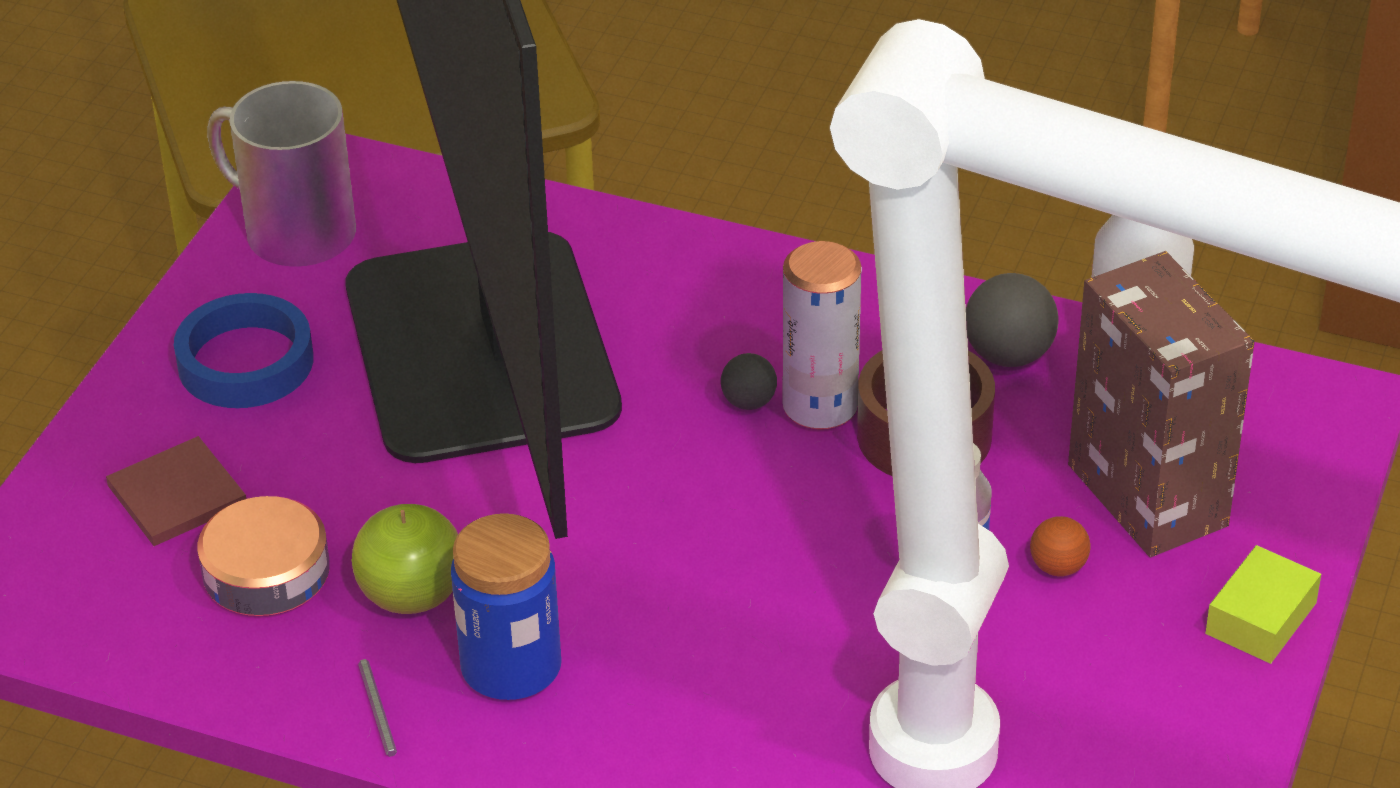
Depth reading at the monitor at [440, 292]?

Relative to the camera, the monitor at [440, 292] sits at a depth of 227cm.

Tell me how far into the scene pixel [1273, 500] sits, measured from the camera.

Pixel [1273, 500] sits 211cm from the camera.

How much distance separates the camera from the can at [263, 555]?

The distance from the camera to the can at [263, 555] is 204cm.

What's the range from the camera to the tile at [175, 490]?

Seen from the camera, the tile at [175, 490] lies at a depth of 213cm.

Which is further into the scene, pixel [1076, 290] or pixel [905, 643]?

Between pixel [1076, 290] and pixel [905, 643], the one lying at greater depth is pixel [1076, 290].

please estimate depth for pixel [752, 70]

The distance from the camera to pixel [752, 70] is 406cm.

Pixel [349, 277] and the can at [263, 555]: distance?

The real-world distance between pixel [349, 277] and the can at [263, 555] is approximately 31cm.

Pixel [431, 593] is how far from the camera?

From the viewpoint of this photo, pixel [431, 593] is 202cm away.

